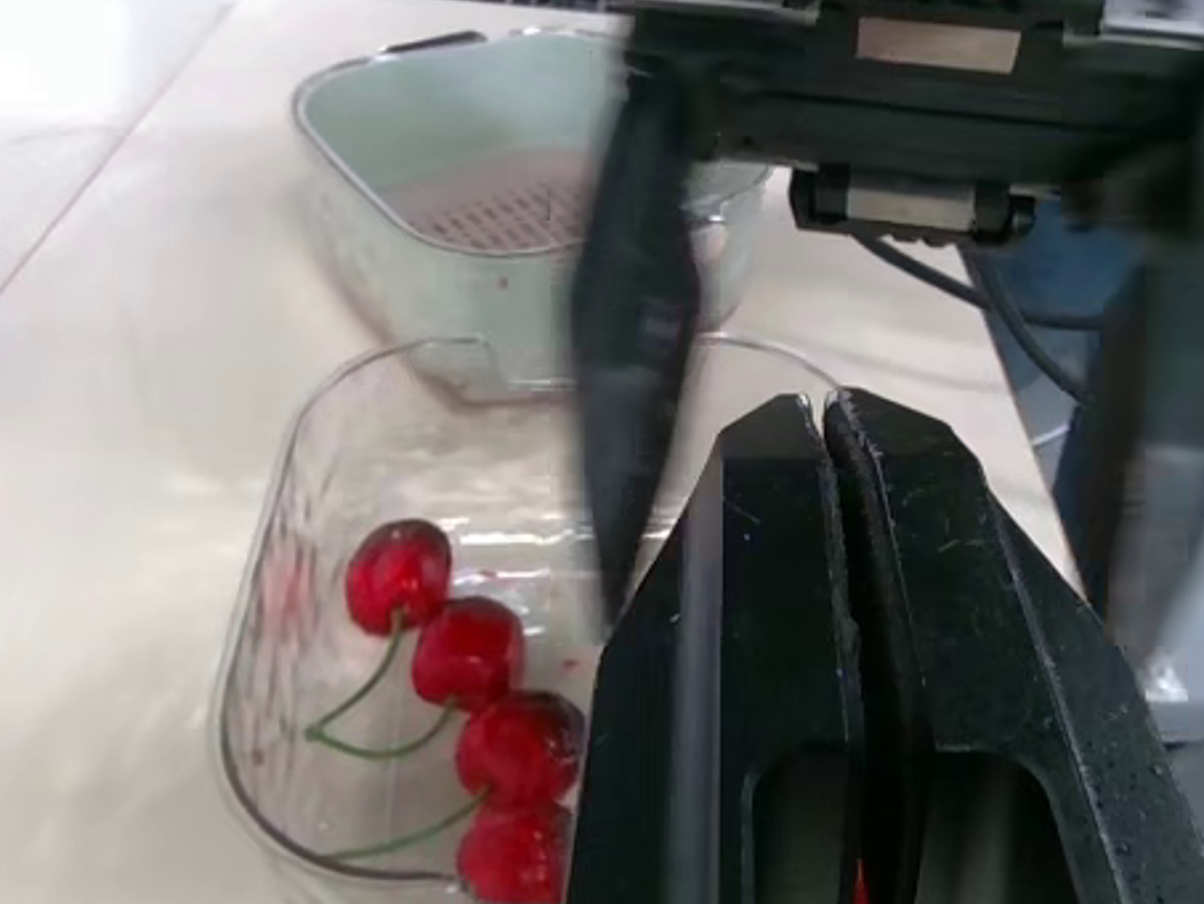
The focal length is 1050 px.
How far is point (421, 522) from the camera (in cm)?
29.8
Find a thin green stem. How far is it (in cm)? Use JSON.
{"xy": [429, 833], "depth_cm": 24.3}
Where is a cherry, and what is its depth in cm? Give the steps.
Position in the image: (469, 655)
Edge pixels: (467, 599), (467, 708)
Apparent span = 708 − 599 = 109 px
Actual span ≈ 2.8 cm
Depth = focal length × actual span ÷ apparent span = 1050 × 2.8 ÷ 109 = 27.0 cm
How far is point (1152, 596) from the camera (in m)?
0.111
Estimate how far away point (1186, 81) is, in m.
0.125
